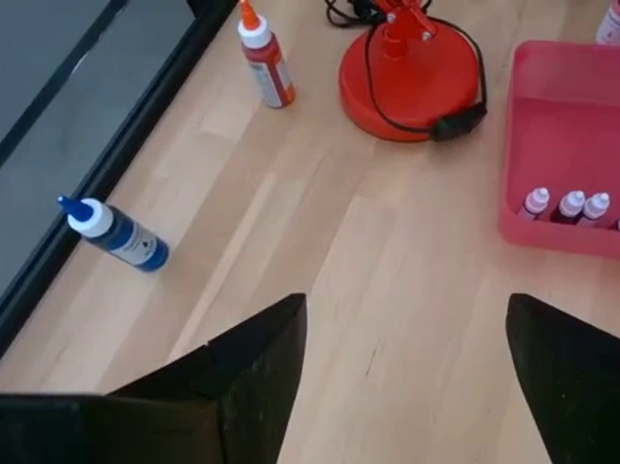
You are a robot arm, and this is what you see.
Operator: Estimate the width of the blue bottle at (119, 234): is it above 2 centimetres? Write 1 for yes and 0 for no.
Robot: 1
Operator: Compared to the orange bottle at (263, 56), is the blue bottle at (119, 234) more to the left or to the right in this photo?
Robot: left
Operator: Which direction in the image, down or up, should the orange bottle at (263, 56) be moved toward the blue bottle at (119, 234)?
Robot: down
